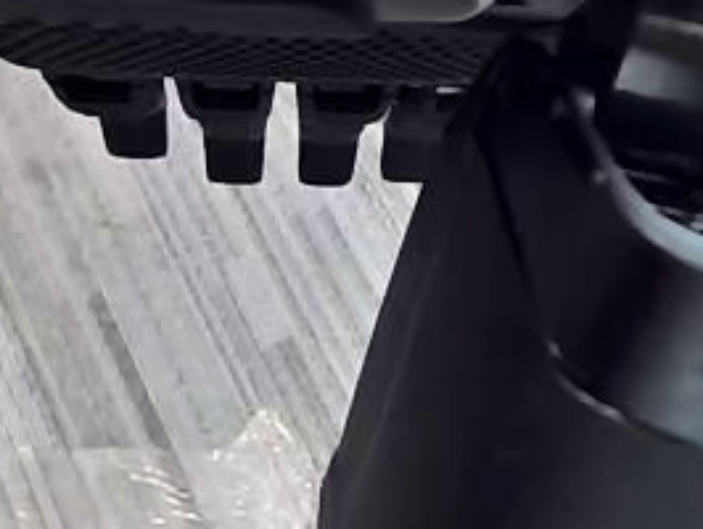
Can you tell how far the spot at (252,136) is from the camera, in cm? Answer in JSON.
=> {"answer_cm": 15.2}
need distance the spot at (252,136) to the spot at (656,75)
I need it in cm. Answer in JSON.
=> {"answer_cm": 10.8}
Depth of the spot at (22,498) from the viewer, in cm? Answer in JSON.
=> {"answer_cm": 59.3}
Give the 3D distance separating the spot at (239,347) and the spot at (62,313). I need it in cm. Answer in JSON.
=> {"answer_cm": 14.7}
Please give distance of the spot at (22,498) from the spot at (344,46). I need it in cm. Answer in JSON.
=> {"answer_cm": 61.8}
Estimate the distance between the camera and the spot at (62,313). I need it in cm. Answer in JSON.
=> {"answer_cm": 62.7}
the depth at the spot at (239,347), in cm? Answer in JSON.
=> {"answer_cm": 65.7}
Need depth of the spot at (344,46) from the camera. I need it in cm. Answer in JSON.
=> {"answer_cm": 6.3}
